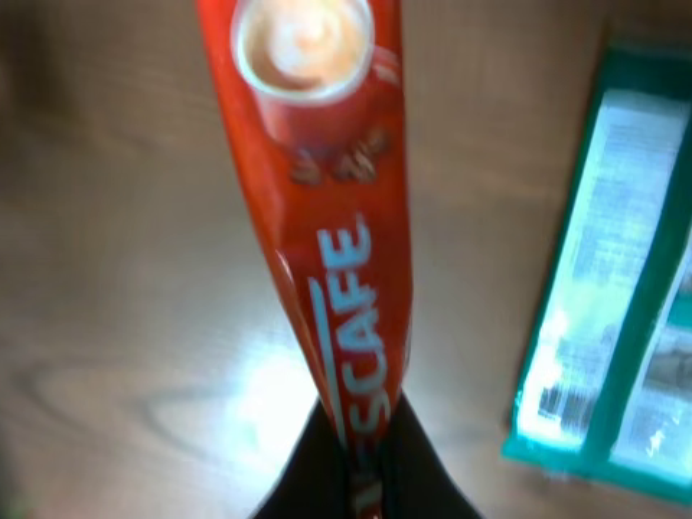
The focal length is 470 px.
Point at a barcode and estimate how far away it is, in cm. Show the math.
Position in the image: (565, 402)
Opposite edges: (539, 401), (591, 414)
Size in the image = sqrt((591 - 539)**2 + (414 - 401)**2) = 54 px
True size ~ 3.6 cm
Depth = focal length * true size / size in the image = 470 * 3.6 / 54 = 31.3 cm
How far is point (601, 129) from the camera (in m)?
0.305
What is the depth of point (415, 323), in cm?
36.8
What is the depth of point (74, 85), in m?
0.382
